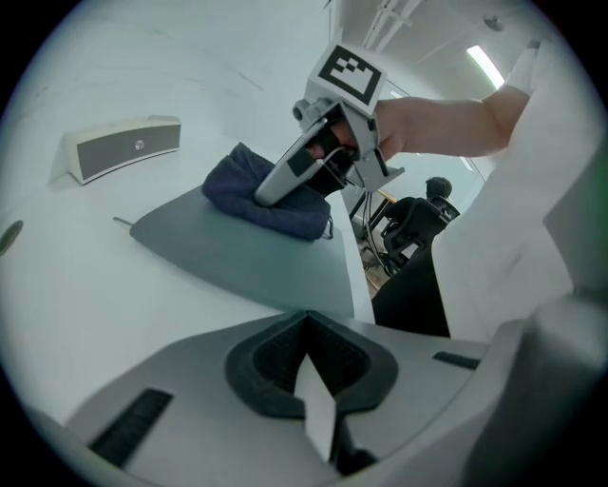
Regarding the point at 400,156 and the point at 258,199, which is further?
the point at 400,156

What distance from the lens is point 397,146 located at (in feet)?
0.432

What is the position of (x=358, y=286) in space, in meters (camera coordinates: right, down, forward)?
(0.061, 0.051, 0.152)

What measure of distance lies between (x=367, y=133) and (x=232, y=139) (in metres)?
0.647

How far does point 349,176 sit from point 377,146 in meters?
0.045

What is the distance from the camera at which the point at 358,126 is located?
0.332 ft

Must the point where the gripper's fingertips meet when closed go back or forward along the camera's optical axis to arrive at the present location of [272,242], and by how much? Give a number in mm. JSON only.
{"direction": "forward", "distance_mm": 39}

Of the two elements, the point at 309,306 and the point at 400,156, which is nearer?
the point at 309,306

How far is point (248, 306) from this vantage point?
9.7 centimetres

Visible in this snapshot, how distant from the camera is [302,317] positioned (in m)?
0.100

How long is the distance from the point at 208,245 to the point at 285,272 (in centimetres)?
7.2

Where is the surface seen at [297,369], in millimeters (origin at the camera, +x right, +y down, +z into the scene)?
(-5, 97, 88)

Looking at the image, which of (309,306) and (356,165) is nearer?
(309,306)

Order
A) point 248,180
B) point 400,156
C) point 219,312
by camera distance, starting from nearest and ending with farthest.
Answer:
point 219,312, point 248,180, point 400,156

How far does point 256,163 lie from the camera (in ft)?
0.451

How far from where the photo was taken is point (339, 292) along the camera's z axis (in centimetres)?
13.6

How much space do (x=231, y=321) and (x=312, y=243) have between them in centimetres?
11.9

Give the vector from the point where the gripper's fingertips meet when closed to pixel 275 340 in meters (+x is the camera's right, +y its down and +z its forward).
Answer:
(-0.024, 0.001, -0.041)

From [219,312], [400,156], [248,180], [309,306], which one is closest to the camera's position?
[219,312]

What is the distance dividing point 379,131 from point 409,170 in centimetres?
279.7

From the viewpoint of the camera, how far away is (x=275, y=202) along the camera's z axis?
0.146 m

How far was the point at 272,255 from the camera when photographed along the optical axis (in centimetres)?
13.6

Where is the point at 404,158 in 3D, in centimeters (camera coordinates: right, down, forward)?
(167.6, -140.6, 192.4)

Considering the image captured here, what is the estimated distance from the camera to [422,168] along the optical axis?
1934 mm

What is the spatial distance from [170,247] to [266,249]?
85mm

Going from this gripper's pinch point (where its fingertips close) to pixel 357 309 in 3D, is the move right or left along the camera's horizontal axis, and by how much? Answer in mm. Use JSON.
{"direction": "right", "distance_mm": 44}

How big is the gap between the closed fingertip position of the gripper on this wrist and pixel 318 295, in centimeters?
1.6
